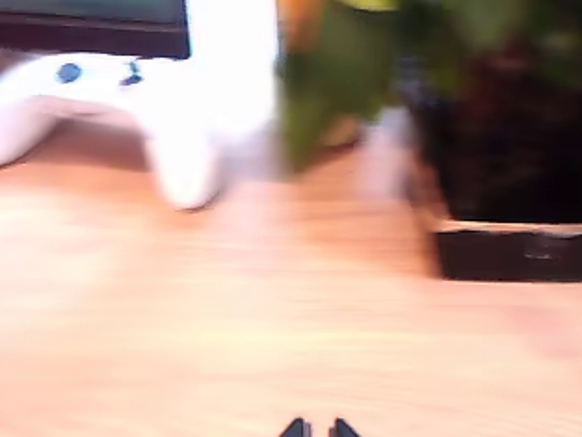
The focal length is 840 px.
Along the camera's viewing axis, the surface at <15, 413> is 38.5 cm out.
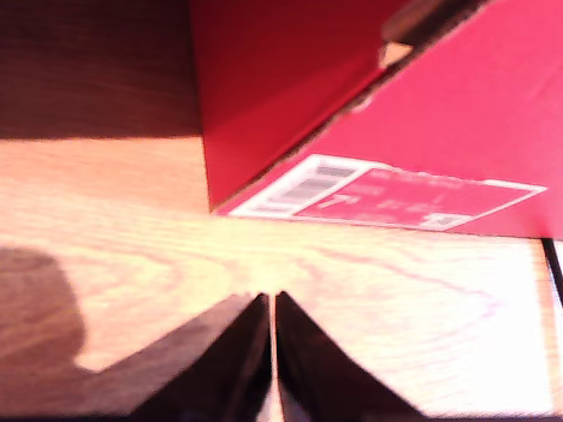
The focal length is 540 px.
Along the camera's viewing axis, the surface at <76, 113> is 14.1 cm out.
